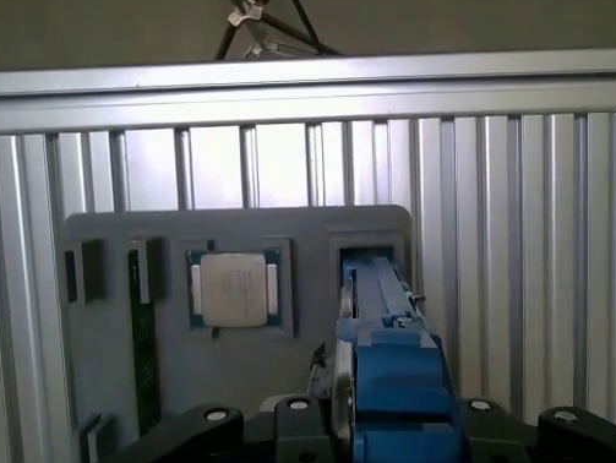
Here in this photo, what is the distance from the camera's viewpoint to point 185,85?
0.293m

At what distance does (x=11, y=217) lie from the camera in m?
0.305

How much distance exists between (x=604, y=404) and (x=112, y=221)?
32.1cm

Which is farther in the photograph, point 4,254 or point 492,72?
point 4,254

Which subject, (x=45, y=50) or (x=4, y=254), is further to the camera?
(x=45, y=50)

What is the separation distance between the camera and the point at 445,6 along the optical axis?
106.7 centimetres

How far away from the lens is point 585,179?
0.284 m

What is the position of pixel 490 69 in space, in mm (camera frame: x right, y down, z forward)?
(109, -97, 282)

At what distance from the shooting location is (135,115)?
29.6 centimetres

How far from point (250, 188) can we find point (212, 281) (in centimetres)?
6.0

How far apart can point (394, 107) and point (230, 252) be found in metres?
0.130

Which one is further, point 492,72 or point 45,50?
point 45,50

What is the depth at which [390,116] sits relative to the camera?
0.945ft

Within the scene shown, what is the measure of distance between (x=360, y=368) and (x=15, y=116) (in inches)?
11.22

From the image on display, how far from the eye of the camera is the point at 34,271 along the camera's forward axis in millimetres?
306

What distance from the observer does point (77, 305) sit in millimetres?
298

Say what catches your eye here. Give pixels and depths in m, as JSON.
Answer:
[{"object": "disk", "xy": [393, 415], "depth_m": 0.106}]

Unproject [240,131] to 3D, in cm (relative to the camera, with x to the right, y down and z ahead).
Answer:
(-4.0, -6.0, 29.4)
